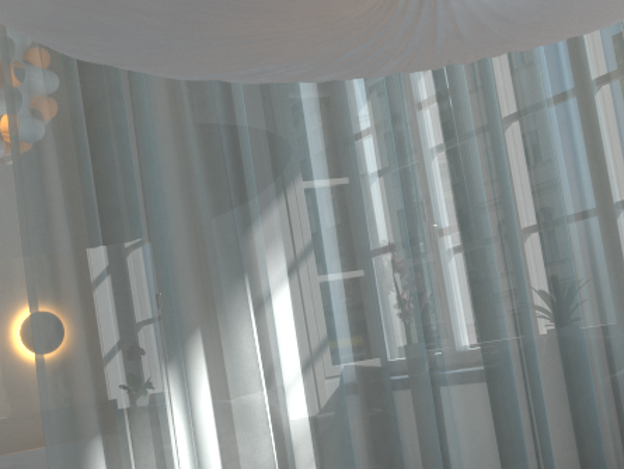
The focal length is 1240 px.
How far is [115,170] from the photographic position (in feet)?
9.37

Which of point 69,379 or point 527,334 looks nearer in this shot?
point 69,379

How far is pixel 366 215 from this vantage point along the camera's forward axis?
3108mm

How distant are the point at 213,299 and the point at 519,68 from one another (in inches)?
43.7

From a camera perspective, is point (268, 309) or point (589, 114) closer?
point (268, 309)

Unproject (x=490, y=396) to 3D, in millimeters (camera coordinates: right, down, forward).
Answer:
(461, 419, 3180)

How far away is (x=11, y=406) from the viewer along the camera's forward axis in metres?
2.68

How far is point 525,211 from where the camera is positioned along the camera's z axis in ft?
10.9

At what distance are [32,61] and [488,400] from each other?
54.8 inches

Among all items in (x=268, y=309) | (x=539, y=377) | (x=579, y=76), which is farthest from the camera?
(x=579, y=76)

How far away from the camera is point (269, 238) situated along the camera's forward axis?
118 inches

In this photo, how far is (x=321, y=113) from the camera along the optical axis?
310 cm

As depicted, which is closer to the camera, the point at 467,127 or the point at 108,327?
the point at 108,327

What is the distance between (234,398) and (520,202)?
0.97m

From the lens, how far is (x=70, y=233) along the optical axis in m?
2.79

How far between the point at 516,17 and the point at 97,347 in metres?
1.26

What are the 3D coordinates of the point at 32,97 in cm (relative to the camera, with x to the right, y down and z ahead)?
(-61, -30, 280)

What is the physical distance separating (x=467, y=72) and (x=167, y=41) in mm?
1568

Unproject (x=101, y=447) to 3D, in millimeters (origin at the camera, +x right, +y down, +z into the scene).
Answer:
(-455, 463, 2746)

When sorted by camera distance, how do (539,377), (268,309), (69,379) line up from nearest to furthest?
(69,379), (268,309), (539,377)

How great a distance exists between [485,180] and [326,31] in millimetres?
1439

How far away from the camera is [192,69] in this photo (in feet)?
6.73

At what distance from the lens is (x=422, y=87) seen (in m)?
3.24
